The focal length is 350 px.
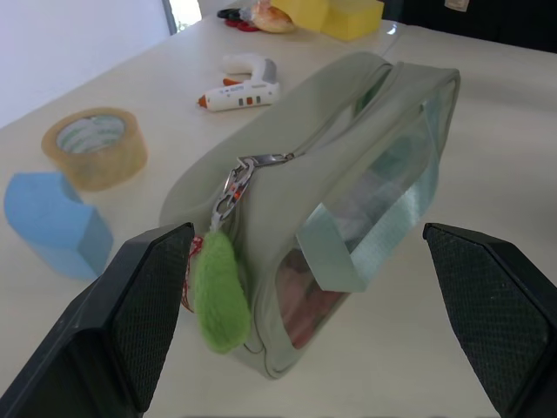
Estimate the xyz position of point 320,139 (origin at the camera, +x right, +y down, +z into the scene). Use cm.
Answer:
(2.6, -4.5, 21.5)

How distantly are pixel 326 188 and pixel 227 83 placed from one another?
0.379m

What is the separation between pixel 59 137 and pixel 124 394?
15.73 inches

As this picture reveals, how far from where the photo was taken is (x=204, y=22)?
69.1 centimetres

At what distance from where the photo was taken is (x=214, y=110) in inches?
18.25

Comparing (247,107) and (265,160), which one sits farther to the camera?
(247,107)

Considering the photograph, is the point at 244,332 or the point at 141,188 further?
the point at 141,188

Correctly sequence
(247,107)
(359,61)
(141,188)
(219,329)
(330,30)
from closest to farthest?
(219,329) < (359,61) < (141,188) < (247,107) < (330,30)

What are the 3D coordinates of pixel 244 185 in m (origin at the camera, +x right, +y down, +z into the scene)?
(-0.017, -0.013, 0.177)

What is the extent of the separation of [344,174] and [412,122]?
8.2cm

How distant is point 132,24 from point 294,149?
0.765 metres

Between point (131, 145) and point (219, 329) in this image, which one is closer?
point (219, 329)

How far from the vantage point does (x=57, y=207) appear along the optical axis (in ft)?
0.991

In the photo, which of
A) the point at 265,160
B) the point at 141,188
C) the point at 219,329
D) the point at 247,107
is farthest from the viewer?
the point at 247,107

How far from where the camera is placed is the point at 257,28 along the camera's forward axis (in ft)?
2.133

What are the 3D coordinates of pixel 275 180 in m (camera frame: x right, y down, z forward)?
(-0.002, -0.015, 0.175)

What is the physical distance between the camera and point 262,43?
2.040 feet

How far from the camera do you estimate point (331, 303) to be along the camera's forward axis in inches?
10.09

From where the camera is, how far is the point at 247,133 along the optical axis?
218mm

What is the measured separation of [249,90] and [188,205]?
32.6 cm

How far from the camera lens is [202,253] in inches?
6.10

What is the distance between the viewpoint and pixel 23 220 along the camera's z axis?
0.293 m

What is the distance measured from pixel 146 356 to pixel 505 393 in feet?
0.237
